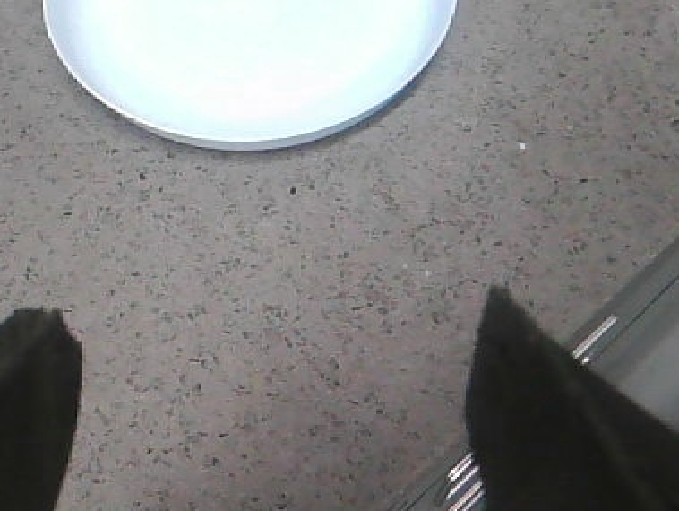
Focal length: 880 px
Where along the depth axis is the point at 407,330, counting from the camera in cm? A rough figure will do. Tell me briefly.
32 centimetres or so.
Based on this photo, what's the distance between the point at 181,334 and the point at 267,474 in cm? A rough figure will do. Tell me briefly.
Just about 6 centimetres.
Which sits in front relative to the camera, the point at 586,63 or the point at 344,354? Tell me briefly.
The nearer one is the point at 344,354.
